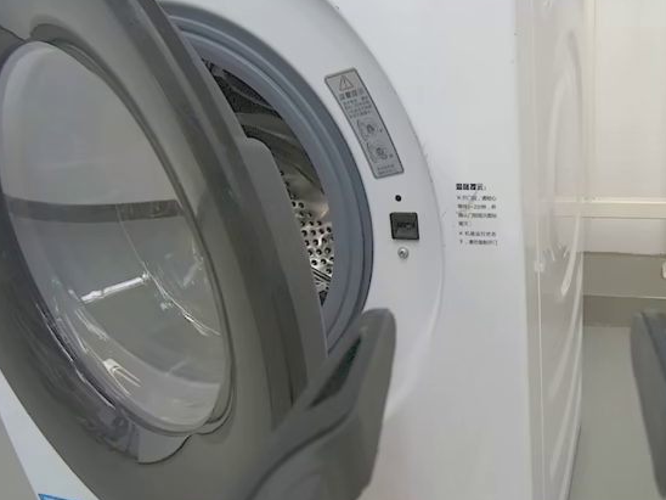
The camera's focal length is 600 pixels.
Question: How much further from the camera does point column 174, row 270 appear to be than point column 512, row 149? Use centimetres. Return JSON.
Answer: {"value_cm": 22.7}

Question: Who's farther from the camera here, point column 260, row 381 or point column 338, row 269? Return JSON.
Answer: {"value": "point column 338, row 269"}

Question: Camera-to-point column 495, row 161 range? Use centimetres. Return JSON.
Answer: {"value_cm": 39.0}

